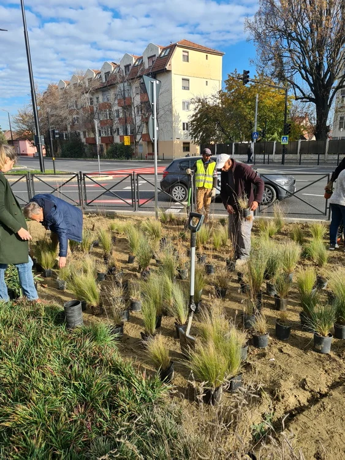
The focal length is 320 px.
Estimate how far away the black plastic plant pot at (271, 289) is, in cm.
400.8
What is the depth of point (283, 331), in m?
3.094
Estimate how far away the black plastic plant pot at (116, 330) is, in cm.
319.9
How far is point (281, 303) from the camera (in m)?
3.648
